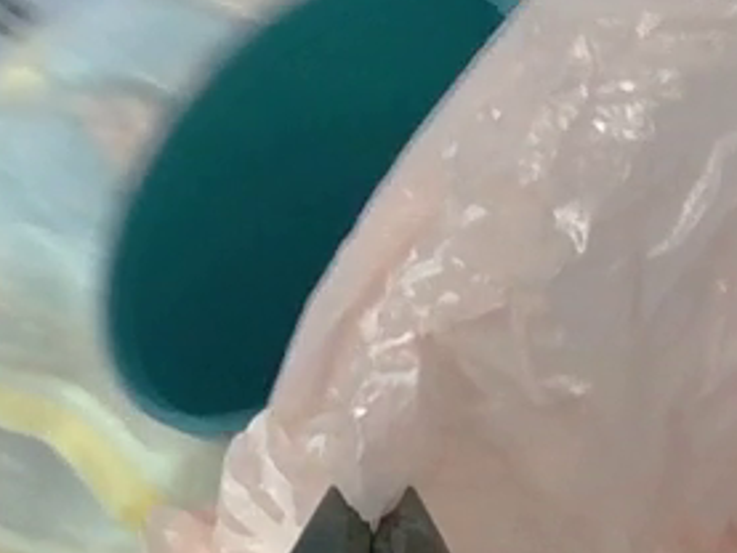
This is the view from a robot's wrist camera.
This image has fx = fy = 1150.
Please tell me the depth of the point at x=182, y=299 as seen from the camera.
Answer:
59.0 cm
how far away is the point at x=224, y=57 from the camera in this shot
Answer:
60.0 cm
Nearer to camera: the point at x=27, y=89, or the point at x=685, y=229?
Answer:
the point at x=685, y=229
